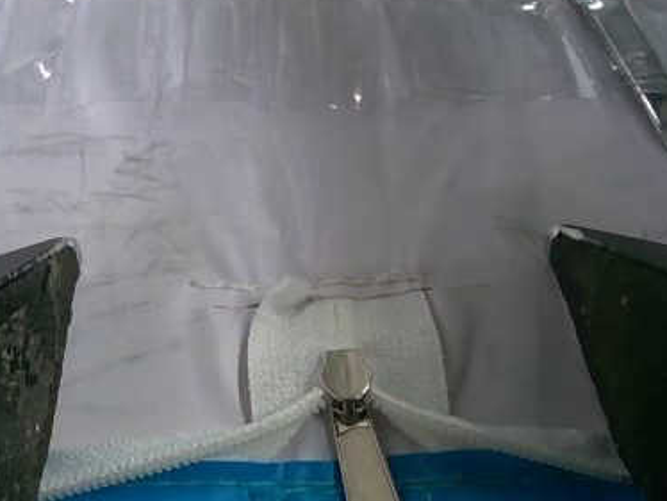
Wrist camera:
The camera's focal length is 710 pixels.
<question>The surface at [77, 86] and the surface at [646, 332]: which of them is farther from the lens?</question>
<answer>the surface at [77, 86]</answer>
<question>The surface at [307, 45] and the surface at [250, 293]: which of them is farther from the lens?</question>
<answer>the surface at [307, 45]</answer>
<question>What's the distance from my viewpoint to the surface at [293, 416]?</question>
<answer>roughly 9.4 centimeters</answer>
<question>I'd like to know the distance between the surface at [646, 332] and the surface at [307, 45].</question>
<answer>roughly 8.4 centimeters</answer>
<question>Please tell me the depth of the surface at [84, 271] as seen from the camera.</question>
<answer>roughly 10.7 centimeters</answer>
